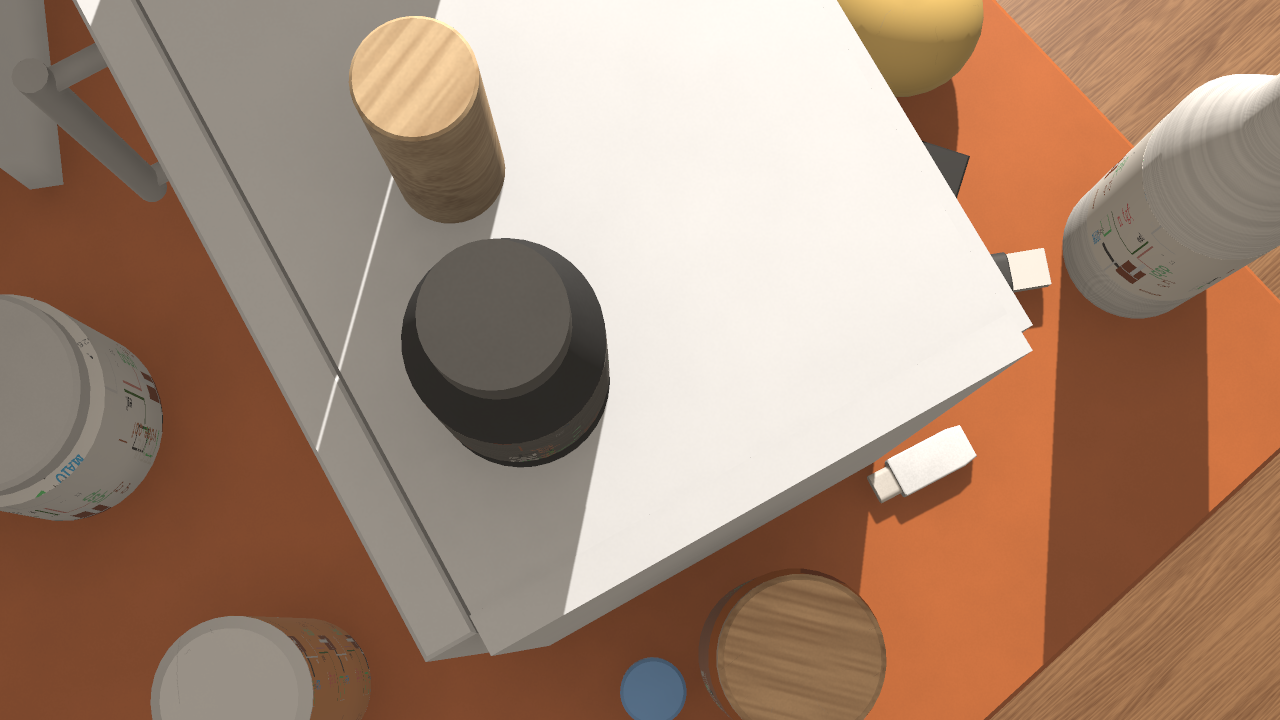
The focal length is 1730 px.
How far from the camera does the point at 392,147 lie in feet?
1.202

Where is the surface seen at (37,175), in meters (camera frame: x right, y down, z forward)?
(-0.245, -0.075, 0.705)

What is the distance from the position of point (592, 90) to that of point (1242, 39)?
114.2 centimetres

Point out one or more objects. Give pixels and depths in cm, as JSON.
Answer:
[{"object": "cylinder", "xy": [653, 690], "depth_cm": 66.6}]

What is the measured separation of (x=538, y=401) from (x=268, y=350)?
10.3 centimetres

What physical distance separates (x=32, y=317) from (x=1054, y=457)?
400 millimetres

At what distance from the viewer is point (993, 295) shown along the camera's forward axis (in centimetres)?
42.8

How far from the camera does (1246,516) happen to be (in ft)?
4.516

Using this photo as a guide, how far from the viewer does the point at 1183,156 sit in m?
0.575

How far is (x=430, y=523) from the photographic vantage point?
16.51 inches

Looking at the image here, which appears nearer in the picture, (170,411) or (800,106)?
(800,106)

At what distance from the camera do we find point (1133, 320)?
717 millimetres

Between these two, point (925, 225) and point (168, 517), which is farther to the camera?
point (168, 517)

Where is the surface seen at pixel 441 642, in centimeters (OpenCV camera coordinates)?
(-4.8, 6.8, 41.5)

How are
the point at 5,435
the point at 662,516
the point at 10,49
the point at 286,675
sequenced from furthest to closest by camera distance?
the point at 10,49, the point at 5,435, the point at 286,675, the point at 662,516

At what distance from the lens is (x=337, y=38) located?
1.437 feet

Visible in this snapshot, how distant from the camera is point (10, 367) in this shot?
23.93 inches

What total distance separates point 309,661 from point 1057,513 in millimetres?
311
